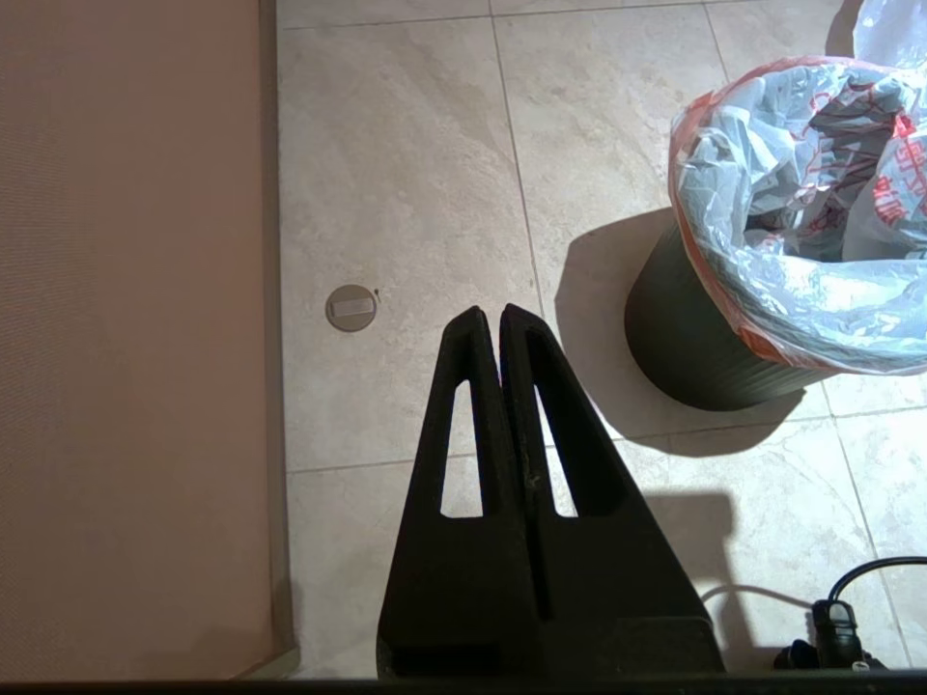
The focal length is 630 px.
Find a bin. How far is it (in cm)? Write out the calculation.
Position in the image: (688, 339)
Opposite edges: (636, 279), (765, 401)
Apparent size = √((765 - 636)² + (401 - 279)²) = 178 px
Real size ≈ 17.6 cm
Distance from the camera = focal length × real size / apparent size = 630 × 17.6 / 178 = 62.3 cm
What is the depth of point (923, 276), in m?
0.44
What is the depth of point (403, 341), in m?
0.72
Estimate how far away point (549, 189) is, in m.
0.81
